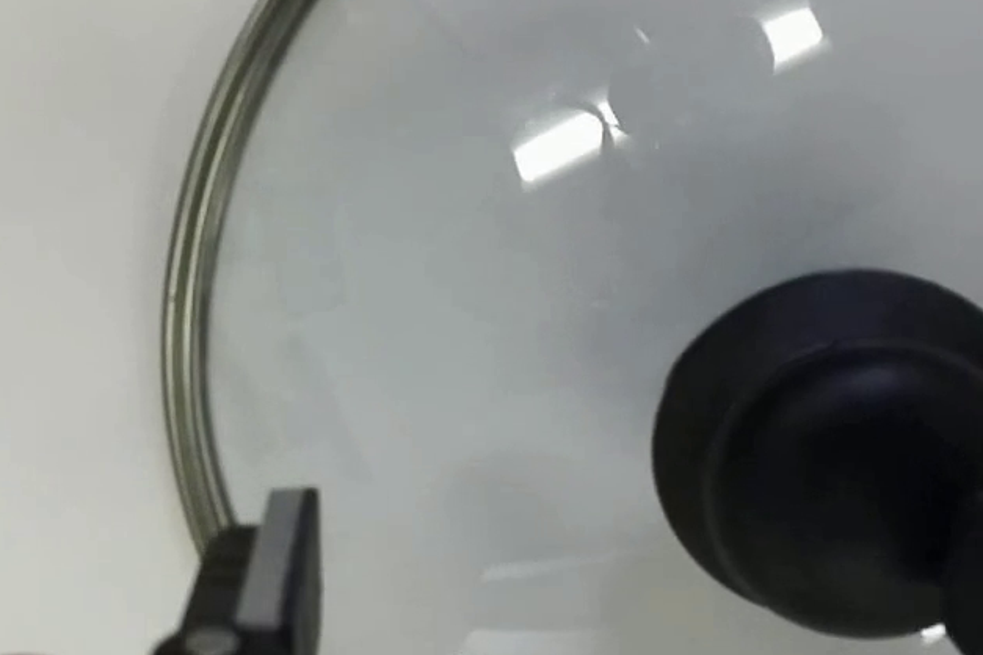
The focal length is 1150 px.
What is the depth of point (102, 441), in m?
0.256
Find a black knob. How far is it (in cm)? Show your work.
Location: (844, 463)
Endpoints: (729, 588), (964, 298)
Size in pixels = sqrt((964 - 729)^2 + (588 - 298)^2) = 373 px
Real size: about 5.8 cm
Distance = focal length * real size / size in pixels = 1150 * 5.8 / 373 = 17.9 cm
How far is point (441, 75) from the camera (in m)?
0.219
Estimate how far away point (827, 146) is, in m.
0.211
